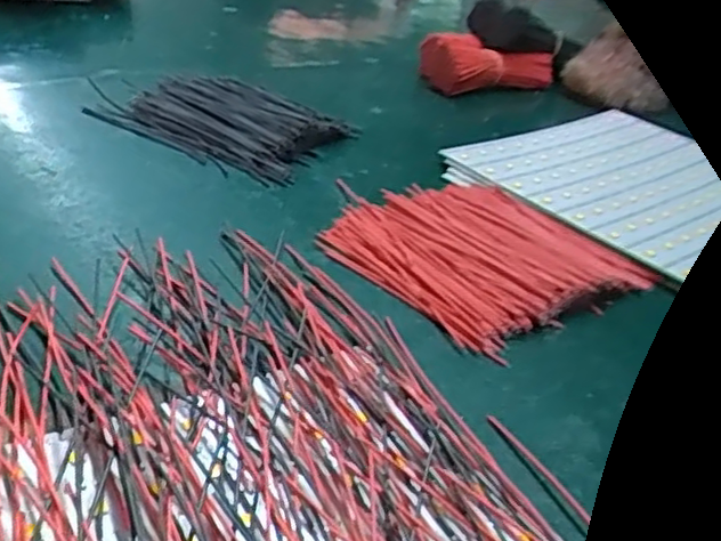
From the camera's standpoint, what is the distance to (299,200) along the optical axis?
437 mm

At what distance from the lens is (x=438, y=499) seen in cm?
24.4

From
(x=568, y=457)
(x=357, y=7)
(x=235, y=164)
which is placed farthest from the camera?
(x=357, y=7)

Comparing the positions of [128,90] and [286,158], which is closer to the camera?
[286,158]

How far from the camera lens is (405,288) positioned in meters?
0.359

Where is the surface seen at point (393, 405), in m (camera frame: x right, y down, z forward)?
(0.012, 0.051, 0.278)

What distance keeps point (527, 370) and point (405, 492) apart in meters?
0.099

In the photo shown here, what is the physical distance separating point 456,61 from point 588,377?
385 mm

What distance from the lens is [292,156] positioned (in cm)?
47.7

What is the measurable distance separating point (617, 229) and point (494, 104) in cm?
24.4

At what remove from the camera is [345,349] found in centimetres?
30.8

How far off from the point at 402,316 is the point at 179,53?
1.417 ft

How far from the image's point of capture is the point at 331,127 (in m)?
0.515

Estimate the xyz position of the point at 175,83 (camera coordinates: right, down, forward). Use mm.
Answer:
(-133, -133, 523)

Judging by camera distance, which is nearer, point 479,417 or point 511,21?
point 479,417

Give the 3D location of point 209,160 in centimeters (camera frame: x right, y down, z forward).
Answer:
(-9.7, -7.1, 46.8)

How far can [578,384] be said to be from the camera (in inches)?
12.24

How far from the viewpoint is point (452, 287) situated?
1.176 ft

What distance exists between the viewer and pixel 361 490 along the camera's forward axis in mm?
244

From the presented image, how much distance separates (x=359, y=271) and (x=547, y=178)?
7.03 inches

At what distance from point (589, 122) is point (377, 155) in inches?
7.46

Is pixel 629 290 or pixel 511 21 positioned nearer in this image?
pixel 629 290

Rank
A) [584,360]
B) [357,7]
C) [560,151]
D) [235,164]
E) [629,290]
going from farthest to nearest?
[357,7] → [560,151] → [235,164] → [629,290] → [584,360]
